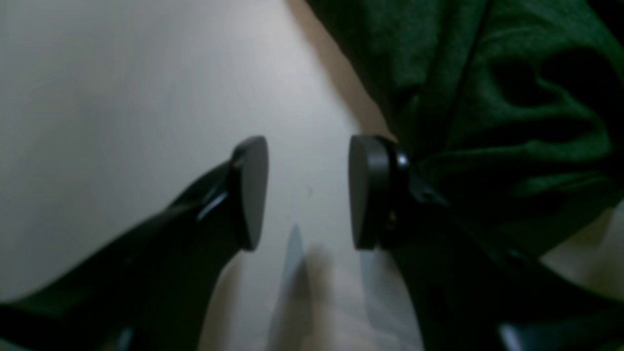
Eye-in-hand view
In three-dimensional space, how far apart are the surface at (193, 206) and the t-shirt @ (512, 97)?
A: 8.4 inches B: 5.5 inches C: 2.3 inches D: 3.6 inches
B
So how much further back is the surface at (219, 90) than the surface at (443, 149), then?
A: 6.4 inches B: 0.9 inches C: 3.3 inches D: 1.7 inches
B
What's the camera's distance to the surface at (193, 206)?
A: 4.8 inches B: 2.7 inches
B
Could you estimate how far the t-shirt @ (512, 97) is from the camera?
A: 2.8 inches B: 4.7 inches
B
distance camera the surface at (289, 134)
A: 2.0 inches B: 9.2 inches C: 5.5 inches D: 3.3 inches
C
please estimate depth for the surface at (369, 56)
A: 8.9 inches B: 5.4 inches C: 14.6 inches D: 3.3 inches
B
distance camera the surface at (611, 266)
A: 4.6 inches B: 2.8 inches
A
What's the range from the camera to the surface at (432, 86)?
A: 4.9 inches B: 3.1 inches
A
